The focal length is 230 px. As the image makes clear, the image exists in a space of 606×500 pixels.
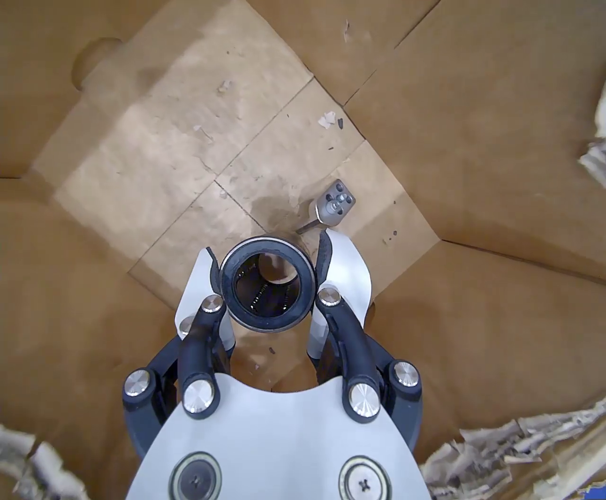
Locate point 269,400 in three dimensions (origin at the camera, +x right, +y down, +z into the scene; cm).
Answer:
(-0.6, 4.1, 5.7)

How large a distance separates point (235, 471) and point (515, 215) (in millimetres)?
166

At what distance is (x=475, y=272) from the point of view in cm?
15.7

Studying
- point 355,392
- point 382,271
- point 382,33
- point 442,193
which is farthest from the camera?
point 382,271

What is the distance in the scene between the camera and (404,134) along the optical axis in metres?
0.143

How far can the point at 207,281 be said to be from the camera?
0.099 m

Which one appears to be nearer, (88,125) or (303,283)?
(303,283)

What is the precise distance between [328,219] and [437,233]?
11.6 centimetres

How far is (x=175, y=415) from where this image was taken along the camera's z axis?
2.12 inches

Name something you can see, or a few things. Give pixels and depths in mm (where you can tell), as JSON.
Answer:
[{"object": "small metal block", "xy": [334, 202], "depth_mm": 171}, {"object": "upright linear bearing", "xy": [270, 284]}]

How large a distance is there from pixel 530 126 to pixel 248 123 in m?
0.168

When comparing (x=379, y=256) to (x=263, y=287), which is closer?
(x=263, y=287)

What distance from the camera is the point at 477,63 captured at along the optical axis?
76 mm

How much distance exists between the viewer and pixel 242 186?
0.612 feet

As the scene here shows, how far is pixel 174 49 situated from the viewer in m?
0.160

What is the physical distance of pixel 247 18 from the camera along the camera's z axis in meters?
0.160

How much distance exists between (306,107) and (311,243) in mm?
112

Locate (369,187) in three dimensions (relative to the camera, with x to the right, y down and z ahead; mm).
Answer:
(66, -47, 196)
